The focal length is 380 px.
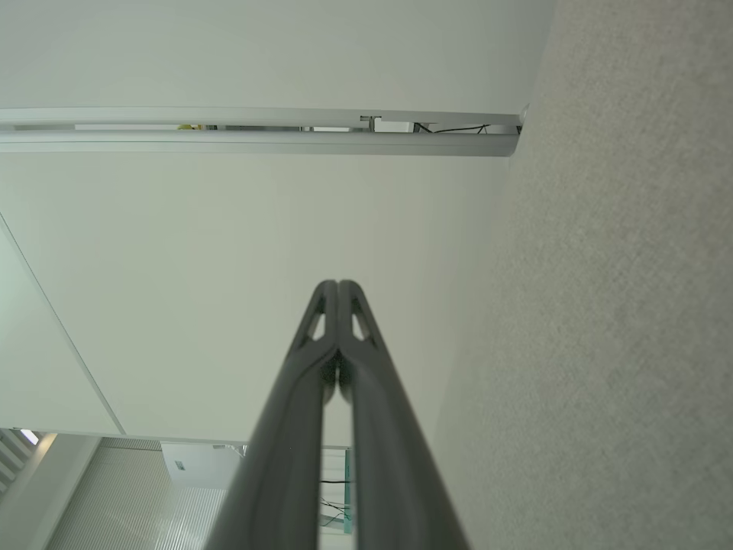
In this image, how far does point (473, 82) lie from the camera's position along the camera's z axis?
1.935 feet

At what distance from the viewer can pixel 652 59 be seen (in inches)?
7.00

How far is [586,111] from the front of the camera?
0.231 meters

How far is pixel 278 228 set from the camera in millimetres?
749

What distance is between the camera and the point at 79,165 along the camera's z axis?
673 millimetres

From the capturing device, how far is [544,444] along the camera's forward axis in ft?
0.898

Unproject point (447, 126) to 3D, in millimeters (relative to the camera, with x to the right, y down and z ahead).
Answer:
(139, -256, 646)

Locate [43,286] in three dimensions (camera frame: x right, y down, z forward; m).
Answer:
(-0.799, 0.028, 0.858)

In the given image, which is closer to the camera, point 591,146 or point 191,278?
point 591,146

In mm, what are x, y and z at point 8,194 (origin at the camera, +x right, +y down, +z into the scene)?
(-746, -168, 710)

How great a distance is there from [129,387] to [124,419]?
0.200 metres

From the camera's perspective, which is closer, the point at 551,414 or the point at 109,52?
the point at 551,414

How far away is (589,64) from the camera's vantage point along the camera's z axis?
0.230 m

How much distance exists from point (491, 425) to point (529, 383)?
0.103 metres

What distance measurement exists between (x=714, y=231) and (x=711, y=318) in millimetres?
34

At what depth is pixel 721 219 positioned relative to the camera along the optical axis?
14.5cm

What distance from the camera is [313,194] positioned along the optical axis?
704mm

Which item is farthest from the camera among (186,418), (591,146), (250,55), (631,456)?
(186,418)

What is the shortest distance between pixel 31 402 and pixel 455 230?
1432 mm

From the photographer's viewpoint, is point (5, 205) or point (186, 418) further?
point (186, 418)

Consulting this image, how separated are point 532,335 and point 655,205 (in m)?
0.141

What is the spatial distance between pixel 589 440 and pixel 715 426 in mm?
85

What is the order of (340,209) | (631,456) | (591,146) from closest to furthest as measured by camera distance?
(631,456) < (591,146) < (340,209)
